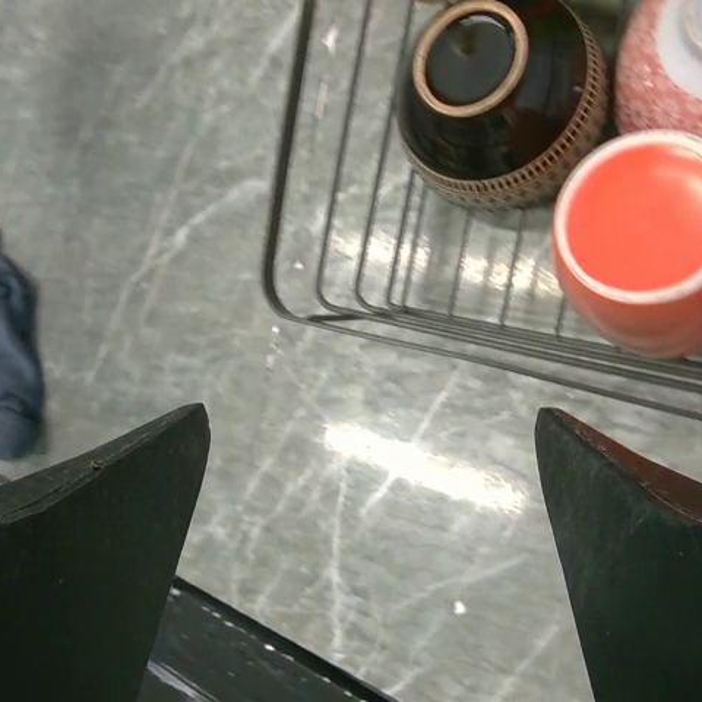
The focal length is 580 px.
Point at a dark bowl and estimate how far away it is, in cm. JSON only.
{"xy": [502, 94], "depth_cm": 25.2}
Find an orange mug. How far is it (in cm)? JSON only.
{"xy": [661, 223], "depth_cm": 18.2}
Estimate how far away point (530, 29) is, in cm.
25.4
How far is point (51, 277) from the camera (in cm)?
53.9
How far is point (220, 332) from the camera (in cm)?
43.7
